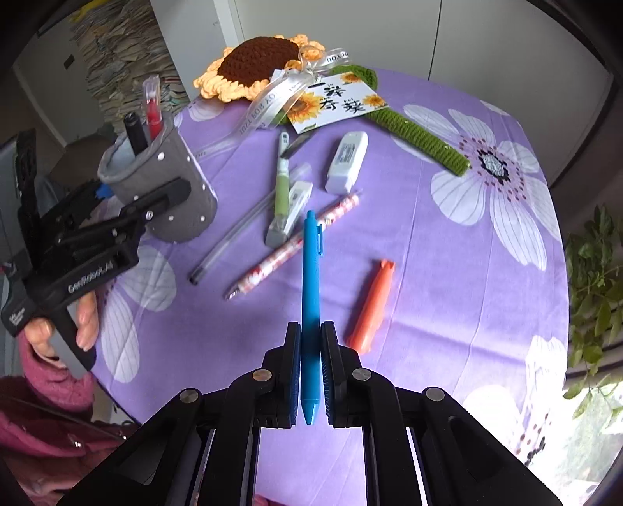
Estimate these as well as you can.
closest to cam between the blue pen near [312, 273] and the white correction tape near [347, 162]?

The blue pen

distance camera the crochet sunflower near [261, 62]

23.6 centimetres

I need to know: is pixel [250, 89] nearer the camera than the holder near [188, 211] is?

No

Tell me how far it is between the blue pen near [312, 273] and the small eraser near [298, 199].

7.8 centimetres

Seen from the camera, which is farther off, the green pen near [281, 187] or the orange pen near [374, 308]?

The green pen

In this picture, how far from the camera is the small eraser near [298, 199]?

19.1 centimetres

